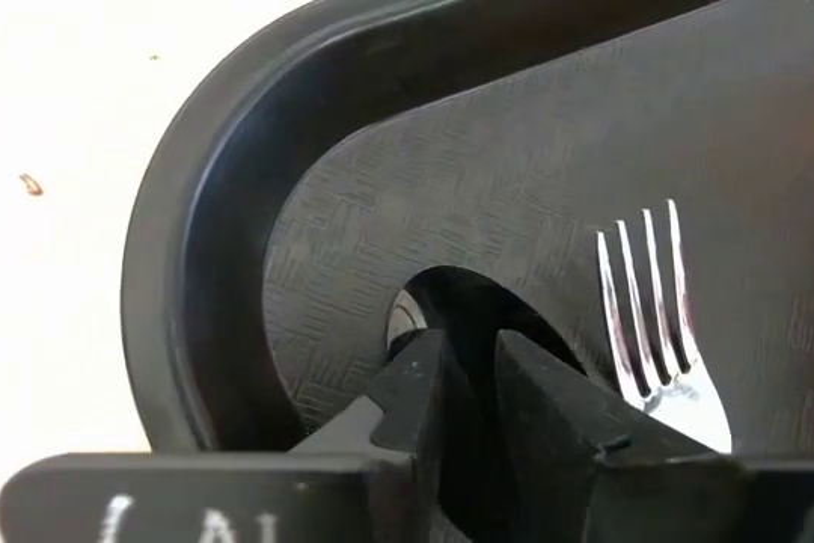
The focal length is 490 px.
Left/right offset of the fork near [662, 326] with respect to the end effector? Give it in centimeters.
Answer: Right by 5.1 cm
